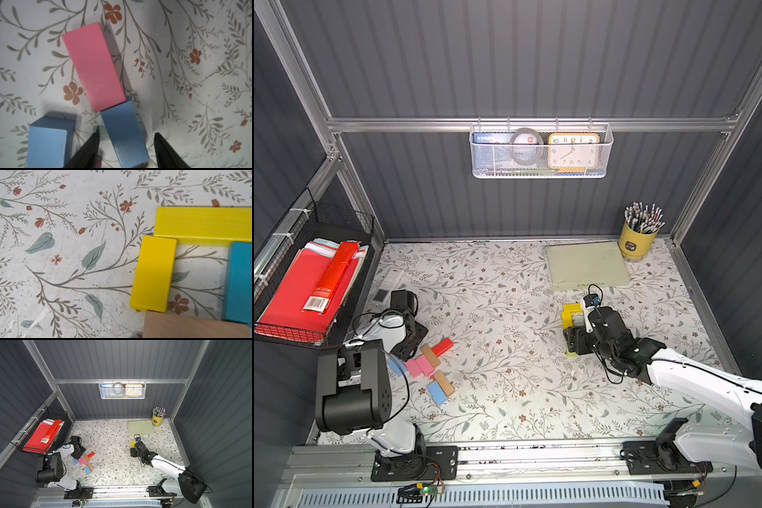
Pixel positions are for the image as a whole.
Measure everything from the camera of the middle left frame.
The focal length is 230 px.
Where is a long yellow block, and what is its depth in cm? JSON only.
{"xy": [209, 225], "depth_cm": 19.7}
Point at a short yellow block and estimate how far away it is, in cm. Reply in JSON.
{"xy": [152, 273], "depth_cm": 19.4}
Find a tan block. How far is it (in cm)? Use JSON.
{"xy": [195, 335], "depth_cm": 17.3}
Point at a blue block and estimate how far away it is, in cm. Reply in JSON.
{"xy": [248, 284], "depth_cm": 17.6}
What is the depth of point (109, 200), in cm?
24.4
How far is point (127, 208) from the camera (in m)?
0.236
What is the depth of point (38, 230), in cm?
25.1
